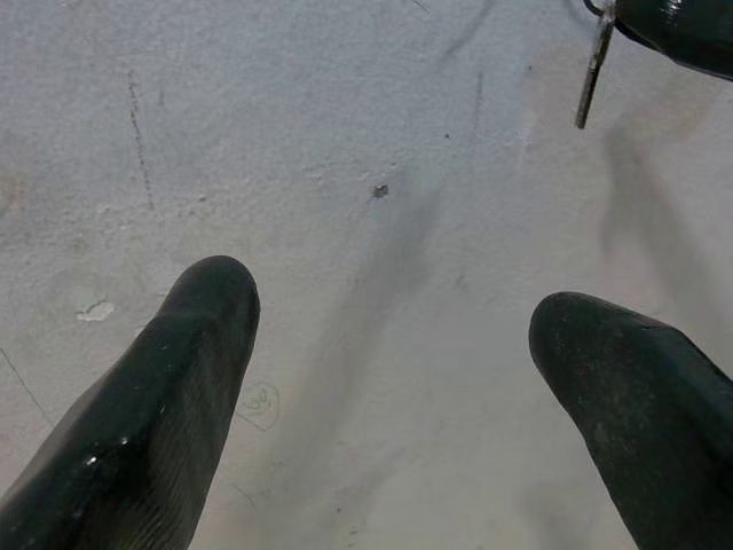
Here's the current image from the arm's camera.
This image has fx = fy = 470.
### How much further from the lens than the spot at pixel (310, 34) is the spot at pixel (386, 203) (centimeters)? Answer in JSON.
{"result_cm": 5}

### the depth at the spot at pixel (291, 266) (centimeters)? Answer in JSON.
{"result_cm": 23}

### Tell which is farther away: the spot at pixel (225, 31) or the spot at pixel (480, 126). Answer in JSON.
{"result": "spot at pixel (480, 126)"}

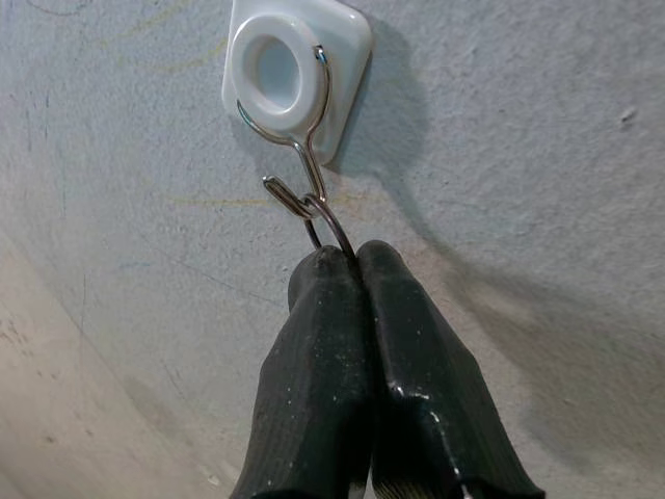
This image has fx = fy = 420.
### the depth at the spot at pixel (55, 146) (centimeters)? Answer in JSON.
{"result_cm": 21}

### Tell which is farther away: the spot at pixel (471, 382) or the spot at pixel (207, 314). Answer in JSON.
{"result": "spot at pixel (207, 314)"}

